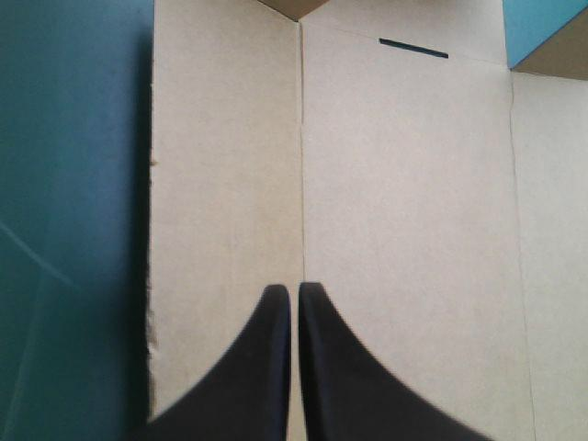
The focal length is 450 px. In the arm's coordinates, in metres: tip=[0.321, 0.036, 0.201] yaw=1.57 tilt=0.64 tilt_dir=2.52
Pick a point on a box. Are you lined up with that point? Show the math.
Box: pixel (394, 231)
Going straight down, the gripper lands at: (196, 294)
Error right in the image ≈ 0.128 m
Error up in the image ≈ 0.033 m
Image right, in the arm's axes = (cos(yaw), sin(yaw)) = (cos(1.57), sin(1.57)) = (0.001, 1.000)
Image up, in the arm's axes = (-sin(yaw), cos(yaw)) = (-1.000, 0.001)
Move = error right × image right + error up × image up = 0.128 × (0.001, 1.000) + 0.033 × (-1.000, 0.001) = (-0.033, 0.128) m
Target = tip + move = (0.321, 0.036) + (-0.033, 0.128) = (0.288, 0.164) m
Distance to move = √((-0.033)² + 0.128²) = 0.132 m
Lined up (within 0.02 m)? 0.132 ≥ 0.02, so no
